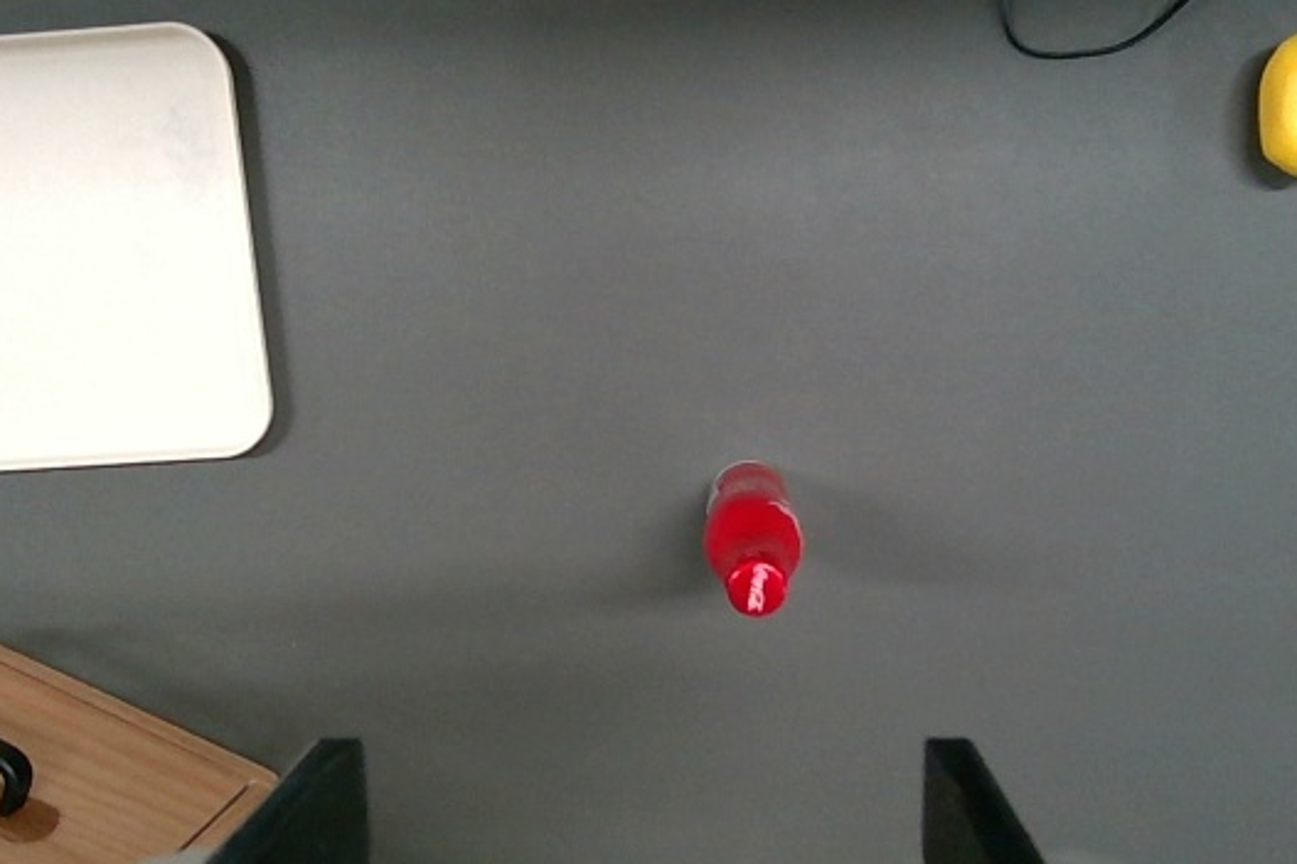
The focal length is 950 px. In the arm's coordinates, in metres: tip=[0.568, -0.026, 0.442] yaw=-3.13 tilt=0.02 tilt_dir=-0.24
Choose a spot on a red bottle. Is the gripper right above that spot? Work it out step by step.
Red bottle: at (754, 540)
Spot straight below the gripper: (698, 427)
Error right in the image ≈ 0.030 m
Error up in the image ≈ -0.037 m
Image right, in the arm's axes = (cos(yaw), sin(yaw)) = (cos(-3.13), sin(-3.13)) = (-1.000, -0.012)
Image up, in the arm's axes = (-sin(yaw), cos(yaw)) = (0.012, -1.000)
Move = error right × image right + error up × image up = 0.030 × (-1.000, -0.012) + (-0.037) × (0.012, -1.000) = (-0.030, 0.037) m
Target = tip + move = (0.568, -0.026) + (-0.030, 0.037) = (0.538, 0.011) m
Length of the move = √((-0.030)² + 0.037²) = 0.048 m
Lined up (within 0.02 m)? 0.048 ≥ 0.02, so no
